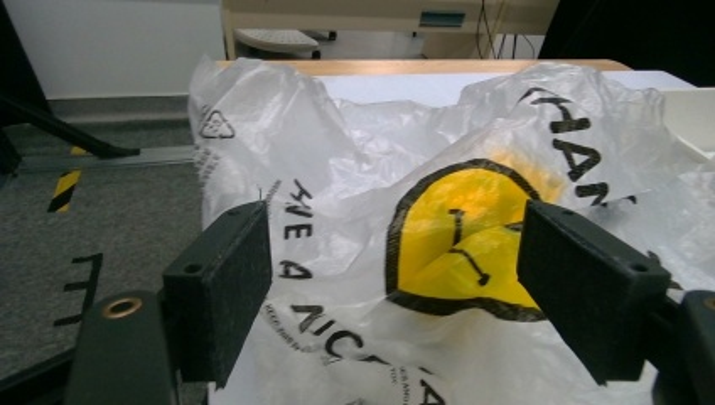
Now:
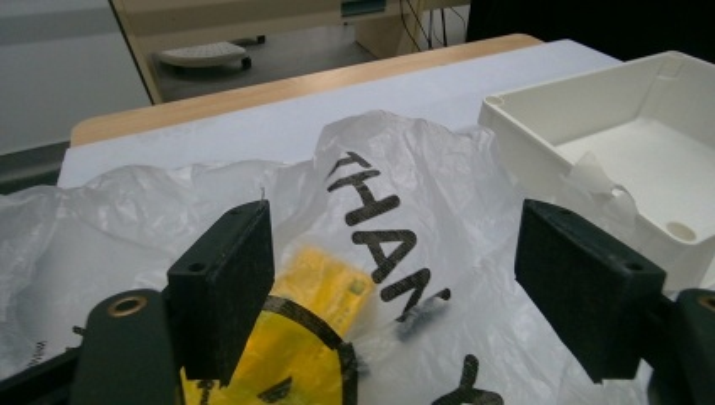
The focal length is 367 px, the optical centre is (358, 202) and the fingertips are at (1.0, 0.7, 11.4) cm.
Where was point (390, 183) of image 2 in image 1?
[581, 109]
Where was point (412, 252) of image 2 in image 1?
[596, 167]
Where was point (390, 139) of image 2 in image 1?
[575, 79]
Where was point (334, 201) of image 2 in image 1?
[540, 111]
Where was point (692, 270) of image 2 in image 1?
out of view
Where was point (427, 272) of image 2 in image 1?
[606, 186]
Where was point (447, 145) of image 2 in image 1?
[622, 95]
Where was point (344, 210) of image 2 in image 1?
[549, 119]
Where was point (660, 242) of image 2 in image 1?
out of view
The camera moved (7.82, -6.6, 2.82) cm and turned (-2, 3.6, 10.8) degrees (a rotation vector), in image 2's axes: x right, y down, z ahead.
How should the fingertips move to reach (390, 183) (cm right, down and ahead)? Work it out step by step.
Same point in image 1: (581, 109)
Lens distortion: small
With the camera's turn undone = (581, 109) rotated by (2, -3.6, -10.8) degrees = (531, 61)
Disparity in x = 531 - 390 = 141 px
Pixels from centre = 531 - 358 = 173 px
Depth = (focal length * move right - pixels from centre * move ahead) / disparity = (367 * 7.82 - 173 * 2.82) / 141 = (2869.94 - 487.86) / 141 = 2382.08 / 141 = 16.9 cm
Right of the camera = (x - centre x) * depth / focal length = (390 - 358) * 16.9 / 367 = 1.5 cm
Down from the camera = (y - centre y) * depth / focal length = (183 - 202) * 16.9 / 367 = -0.9 cm
From the fingertips = (right, down, depth) - fingertips = (1.5, -0.9, 16.9) - (1.0, 0.7, 11.4) = (0.5, -1.6, 5.5) cm
If I closed now, would that point be between the fingertips? no
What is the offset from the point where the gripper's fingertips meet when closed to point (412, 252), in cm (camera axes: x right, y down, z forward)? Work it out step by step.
Same point in image 1: (596, 167)
Lens distortion: small
With the camera's turn undone = (596, 167) rotated by (2, -3.6, -10.8) degrees = (554, 115)
Disparity in x = 554 - 412 = 142 px
Pixels from centre = 554 - 358 = 196 px
Depth = (focal length * move right - pixels from centre * move ahead) / disparity = (367 * 7.82 - 196 * 2.82) / 142 = (2869.94 - 552.72) / 142 = 2317.22 / 142 = 16.3 cm
Right of the camera = (x - centre x) * depth / focal length = (412 - 358) * 16.3 / 367 = 2.4 cm
Down from the camera = (y - centre y) * depth / focal length = (252 - 202) * 16.3 / 367 = 2.2 cm
From the fingertips = (right, down, depth) - fingertips = (2.4, 2.2, 16.3) - (1.0, 0.7, 11.4) = (1.4, 1.5, 4.9) cm
If I closed now, would that point be between the fingertips? no
